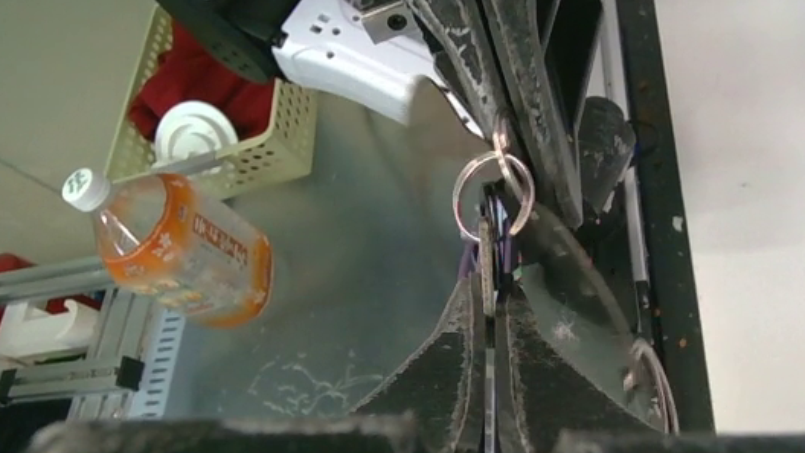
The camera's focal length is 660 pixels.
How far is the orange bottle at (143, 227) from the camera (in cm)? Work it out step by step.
Actual size ≈ 19.0 cm
Endpoints: (62, 190), (270, 285)
Apparent size = √((270 - 62)² + (285 - 190)²) = 229 px
Distance from the camera = focal length × actual size / apparent size = 660 × 19.0 / 229 = 54.8 cm
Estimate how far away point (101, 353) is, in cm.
68.7
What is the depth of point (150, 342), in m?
0.67
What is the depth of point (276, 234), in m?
0.68
